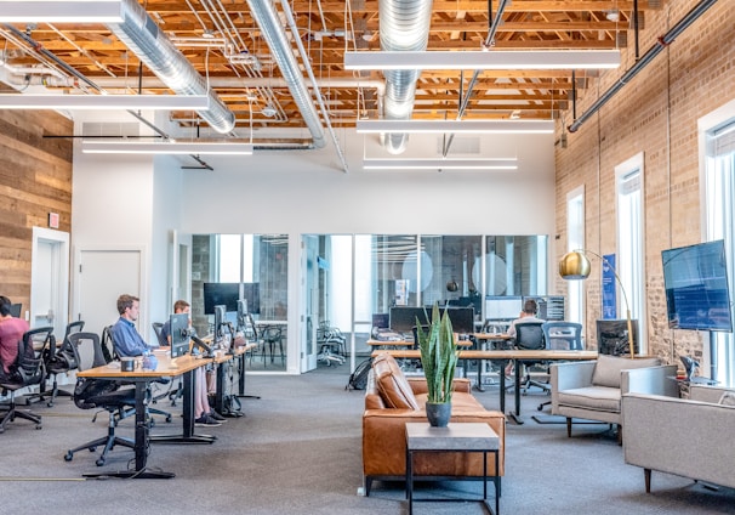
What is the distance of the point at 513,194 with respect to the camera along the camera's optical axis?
11.8 meters

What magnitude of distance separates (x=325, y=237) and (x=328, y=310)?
4.27 ft

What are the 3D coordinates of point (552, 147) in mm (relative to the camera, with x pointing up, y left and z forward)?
(1859, -3132, 11812)

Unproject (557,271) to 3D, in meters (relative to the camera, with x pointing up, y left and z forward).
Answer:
(-0.23, -3.13, 11.51)

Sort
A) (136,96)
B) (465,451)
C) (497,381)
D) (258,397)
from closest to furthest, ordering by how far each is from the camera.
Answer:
(465,451) < (136,96) < (258,397) < (497,381)

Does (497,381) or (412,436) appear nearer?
(412,436)

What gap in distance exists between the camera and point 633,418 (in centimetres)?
480

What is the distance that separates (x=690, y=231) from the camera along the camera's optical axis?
6.48m

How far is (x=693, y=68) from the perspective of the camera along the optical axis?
253 inches

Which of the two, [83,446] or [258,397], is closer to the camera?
[83,446]

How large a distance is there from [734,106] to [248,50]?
5450 millimetres

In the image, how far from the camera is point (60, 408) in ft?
26.7

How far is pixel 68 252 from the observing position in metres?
10.5

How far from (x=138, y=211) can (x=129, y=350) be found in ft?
16.1

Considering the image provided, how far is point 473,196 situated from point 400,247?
1511 millimetres

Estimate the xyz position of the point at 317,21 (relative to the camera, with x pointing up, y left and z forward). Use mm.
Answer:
(2666, 569, 7883)

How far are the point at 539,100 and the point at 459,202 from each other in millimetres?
2118

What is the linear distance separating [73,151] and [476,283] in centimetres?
676

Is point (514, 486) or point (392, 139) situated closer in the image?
point (514, 486)

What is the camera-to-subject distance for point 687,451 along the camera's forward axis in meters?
4.44

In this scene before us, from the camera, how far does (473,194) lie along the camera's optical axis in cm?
1184

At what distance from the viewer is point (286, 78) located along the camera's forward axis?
7.20m

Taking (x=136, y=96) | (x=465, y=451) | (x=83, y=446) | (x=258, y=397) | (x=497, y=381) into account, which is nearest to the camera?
(x=465, y=451)
